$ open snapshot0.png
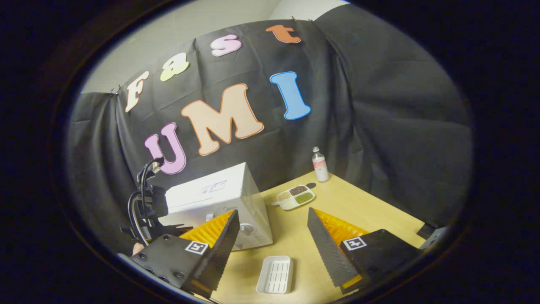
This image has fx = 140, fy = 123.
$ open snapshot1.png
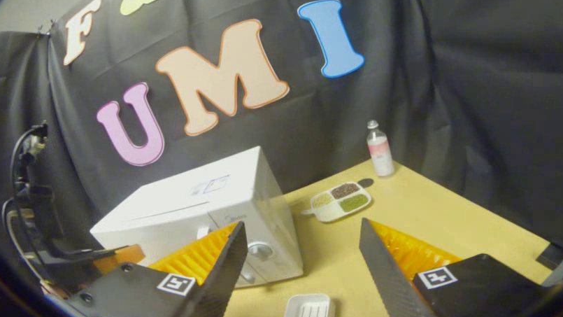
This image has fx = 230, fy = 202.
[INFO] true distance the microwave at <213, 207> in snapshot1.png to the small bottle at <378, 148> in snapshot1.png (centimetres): 45
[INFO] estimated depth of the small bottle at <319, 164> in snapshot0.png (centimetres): 57
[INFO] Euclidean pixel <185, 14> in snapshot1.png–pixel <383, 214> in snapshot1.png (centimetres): 87
